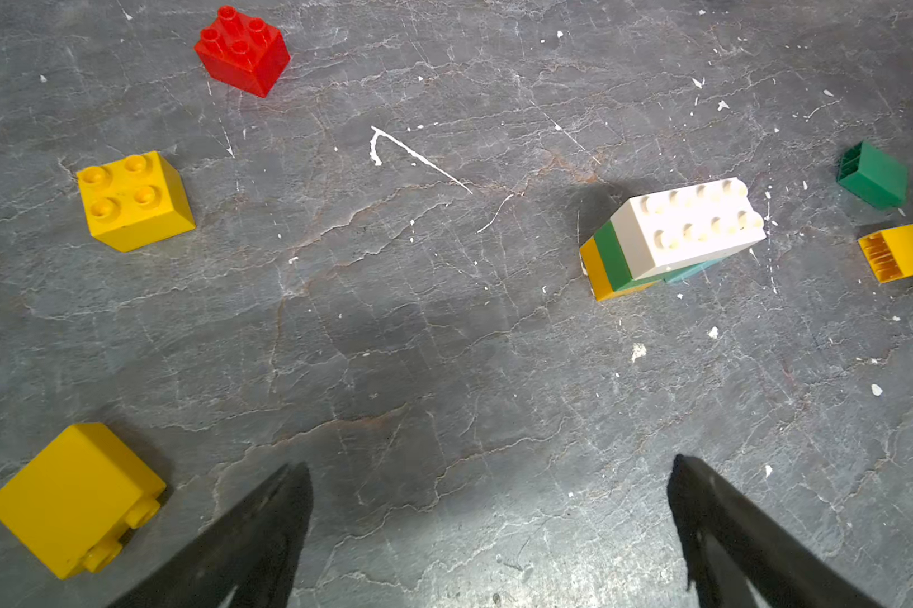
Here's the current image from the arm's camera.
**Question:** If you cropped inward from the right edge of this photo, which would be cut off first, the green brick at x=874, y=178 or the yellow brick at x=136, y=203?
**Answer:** the green brick

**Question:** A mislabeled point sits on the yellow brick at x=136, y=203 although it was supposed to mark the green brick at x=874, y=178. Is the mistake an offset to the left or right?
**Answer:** left

